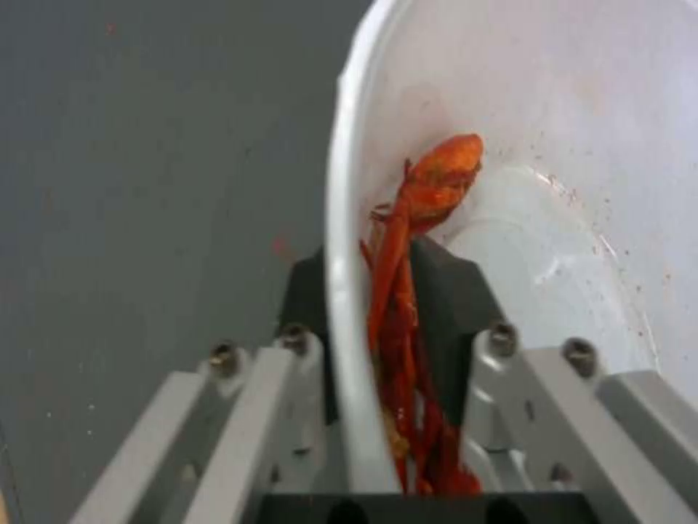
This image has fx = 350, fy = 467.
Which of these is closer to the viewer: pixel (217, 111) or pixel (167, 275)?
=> pixel (167, 275)
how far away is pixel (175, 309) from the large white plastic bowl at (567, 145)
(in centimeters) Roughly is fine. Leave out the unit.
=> 20
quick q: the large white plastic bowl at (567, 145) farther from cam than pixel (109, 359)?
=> yes
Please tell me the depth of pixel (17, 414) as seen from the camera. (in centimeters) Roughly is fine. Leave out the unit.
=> 13
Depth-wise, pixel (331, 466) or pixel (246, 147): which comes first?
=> pixel (331, 466)
